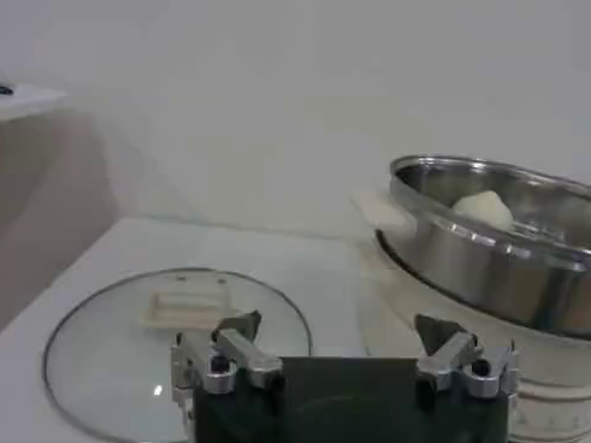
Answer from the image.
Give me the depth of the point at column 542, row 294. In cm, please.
Roughly 28.5 cm from the viewpoint.
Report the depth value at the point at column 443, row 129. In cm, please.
Estimated at 65.7 cm.
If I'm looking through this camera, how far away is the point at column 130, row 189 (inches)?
Approximately 29.0 in.
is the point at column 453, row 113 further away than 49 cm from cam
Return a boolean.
true
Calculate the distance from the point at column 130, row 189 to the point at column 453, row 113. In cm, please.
About 58.0 cm.
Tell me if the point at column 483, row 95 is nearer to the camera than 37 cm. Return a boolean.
false
